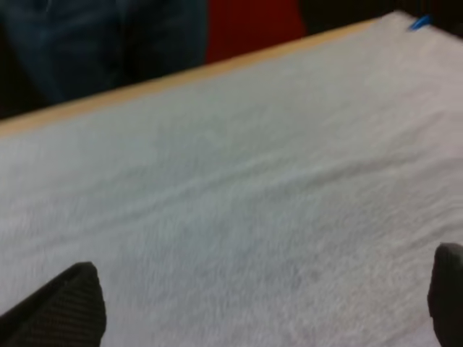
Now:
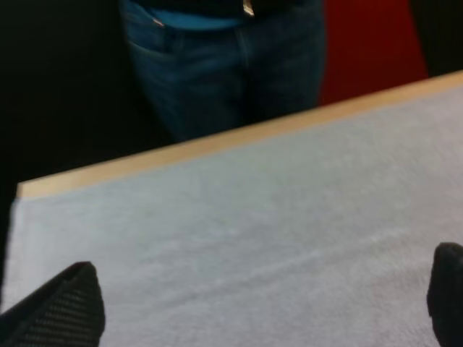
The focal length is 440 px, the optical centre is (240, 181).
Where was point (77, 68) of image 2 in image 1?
out of view
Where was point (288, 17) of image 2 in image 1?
out of view
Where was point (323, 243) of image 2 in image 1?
[203, 176]
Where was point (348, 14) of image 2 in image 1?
out of view
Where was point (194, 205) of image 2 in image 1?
[69, 160]
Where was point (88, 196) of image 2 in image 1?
out of view
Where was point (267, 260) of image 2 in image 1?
[146, 197]
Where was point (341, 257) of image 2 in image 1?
[220, 185]
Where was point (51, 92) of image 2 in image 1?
out of view
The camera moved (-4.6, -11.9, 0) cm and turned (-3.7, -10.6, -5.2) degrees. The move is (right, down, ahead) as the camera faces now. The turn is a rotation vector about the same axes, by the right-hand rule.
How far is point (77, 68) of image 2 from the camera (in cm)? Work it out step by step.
In image 1: out of view, so can't triangulate
Depth by eye ≈ 89.4 cm
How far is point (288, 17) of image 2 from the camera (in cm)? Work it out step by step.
In image 1: out of view, so can't triangulate
Depth by eye ≈ 70.6 cm
